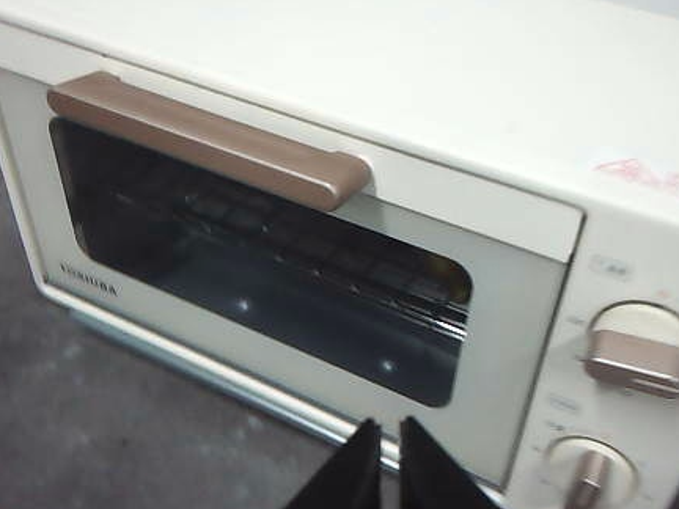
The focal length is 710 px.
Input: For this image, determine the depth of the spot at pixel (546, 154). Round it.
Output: It's roughly 25 centimeters from the lens.
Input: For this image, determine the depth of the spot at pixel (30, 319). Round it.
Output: It's roughly 46 centimeters from the lens.
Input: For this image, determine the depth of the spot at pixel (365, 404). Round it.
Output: It's roughly 35 centimeters from the lens.
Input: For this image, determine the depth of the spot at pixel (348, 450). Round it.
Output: It's roughly 11 centimeters from the lens.
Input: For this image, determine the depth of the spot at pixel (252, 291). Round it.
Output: It's roughly 36 centimeters from the lens.
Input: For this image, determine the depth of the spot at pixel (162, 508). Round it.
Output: It's roughly 36 centimeters from the lens.
